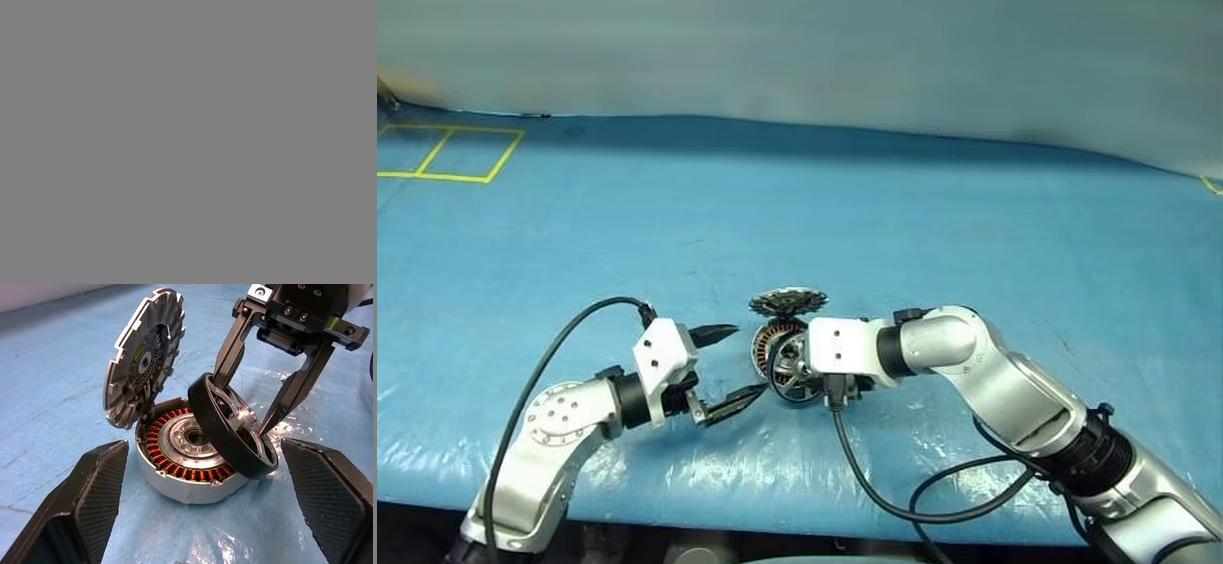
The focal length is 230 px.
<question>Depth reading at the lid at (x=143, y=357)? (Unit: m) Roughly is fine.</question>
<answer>That's 0.13 m.</answer>
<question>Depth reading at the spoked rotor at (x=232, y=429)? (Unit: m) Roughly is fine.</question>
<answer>That's 0.13 m.</answer>
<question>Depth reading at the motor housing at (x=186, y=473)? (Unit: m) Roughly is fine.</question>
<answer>That's 0.15 m.</answer>
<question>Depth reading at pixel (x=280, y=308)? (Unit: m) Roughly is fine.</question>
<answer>That's 0.14 m.</answer>
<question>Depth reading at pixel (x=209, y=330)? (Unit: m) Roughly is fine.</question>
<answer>That's 0.39 m.</answer>
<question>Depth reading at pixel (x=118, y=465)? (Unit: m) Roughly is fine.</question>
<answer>That's 0.09 m.</answer>
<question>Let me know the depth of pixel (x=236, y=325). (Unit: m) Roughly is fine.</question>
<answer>Pixel (x=236, y=325) sits about 0.16 m away.</answer>
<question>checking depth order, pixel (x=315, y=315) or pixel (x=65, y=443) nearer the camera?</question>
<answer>I'd say pixel (x=315, y=315).</answer>
